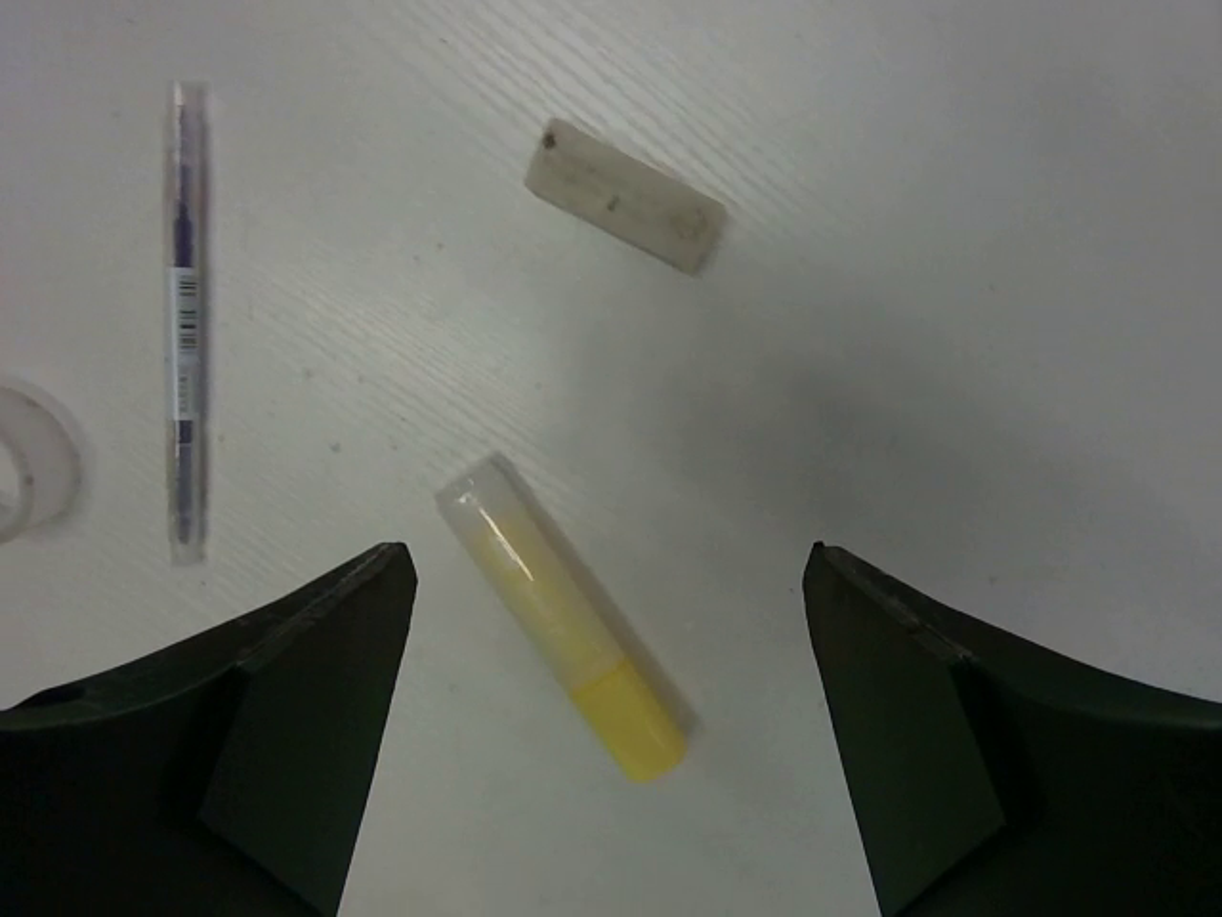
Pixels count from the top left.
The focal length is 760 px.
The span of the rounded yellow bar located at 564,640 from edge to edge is 1.1 inches.
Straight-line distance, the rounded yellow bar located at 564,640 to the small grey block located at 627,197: 5.3 inches.
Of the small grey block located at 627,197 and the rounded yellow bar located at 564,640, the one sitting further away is the rounded yellow bar.
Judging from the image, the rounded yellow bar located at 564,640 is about 4.6 inches long.
